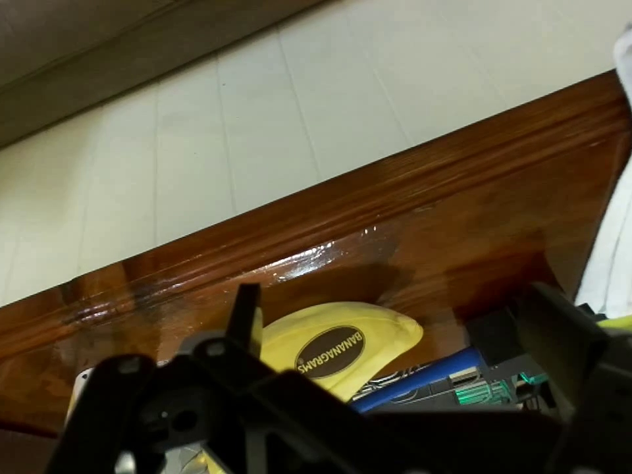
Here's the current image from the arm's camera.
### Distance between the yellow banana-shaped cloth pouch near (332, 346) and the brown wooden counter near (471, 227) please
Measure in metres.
The distance separating the yellow banana-shaped cloth pouch near (332, 346) and the brown wooden counter near (471, 227) is roughly 0.122 metres.

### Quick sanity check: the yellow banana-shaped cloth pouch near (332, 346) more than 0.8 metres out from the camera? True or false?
False

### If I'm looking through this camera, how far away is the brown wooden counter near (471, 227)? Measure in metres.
Judging by eye, the brown wooden counter near (471, 227) is 0.319 metres from the camera.

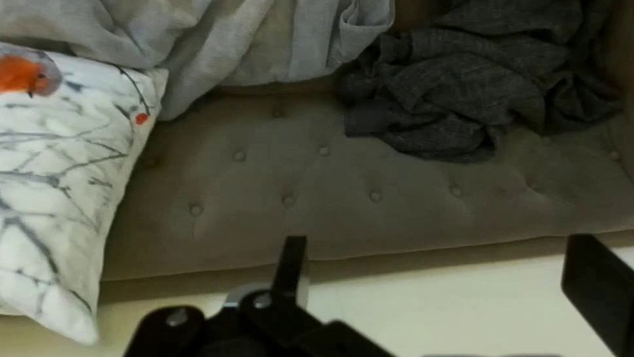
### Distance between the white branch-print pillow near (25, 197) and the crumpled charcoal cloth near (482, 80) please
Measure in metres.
The distance separating the white branch-print pillow near (25, 197) and the crumpled charcoal cloth near (482, 80) is roughly 0.744 metres.

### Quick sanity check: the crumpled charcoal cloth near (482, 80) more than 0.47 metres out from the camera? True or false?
True

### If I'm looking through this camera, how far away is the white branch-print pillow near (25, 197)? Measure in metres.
Judging by eye, the white branch-print pillow near (25, 197) is 0.633 metres from the camera.

